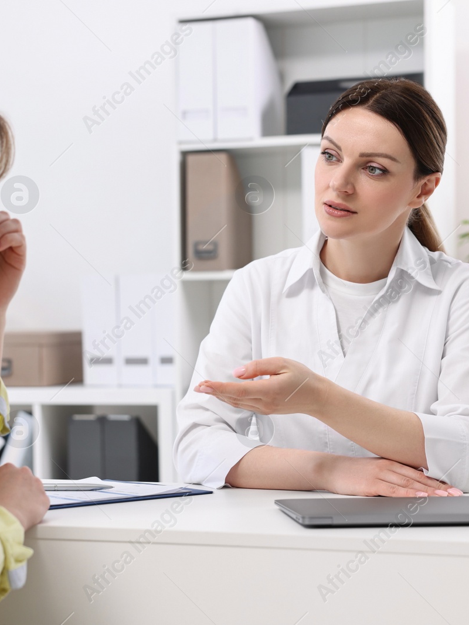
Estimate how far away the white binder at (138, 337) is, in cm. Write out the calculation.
Edge pixels: (138, 274), (138, 386)
True span ≈ 37.7 cm
Span in the image = 386 - 274 = 112 px
Focal length ≈ 790 px
Distance = focal length × true span / span in the image = 790 × 37.7 / 112 = 265.9 cm
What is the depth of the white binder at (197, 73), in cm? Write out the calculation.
Edge pixels: (196, 22), (195, 139)
True span ≈ 37.6 cm
Span in the image = √((196 - 195)² + (139 - 22)²) = 117 px
Distance = focal length × true span / span in the image = 790 × 37.6 / 117 = 253.9 cm
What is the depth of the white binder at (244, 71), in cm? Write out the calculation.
Edge pixels: (244, 17), (248, 138)
True span ≈ 37.8 cm
Span in the image = √((248 - 244)² + (138 - 17)²) = 121 px
Distance = focal length × true span / span in the image = 790 × 37.8 / 121 = 246.8 cm
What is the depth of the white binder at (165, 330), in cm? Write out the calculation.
Edge pixels: (164, 276), (163, 386)
True span ≈ 37.1 cm
Span in the image = √((164 - 163)² + (386 - 276)²) = 110 px
Distance = focal length × true span / span in the image = 790 × 37.1 / 110 = 266.4 cm
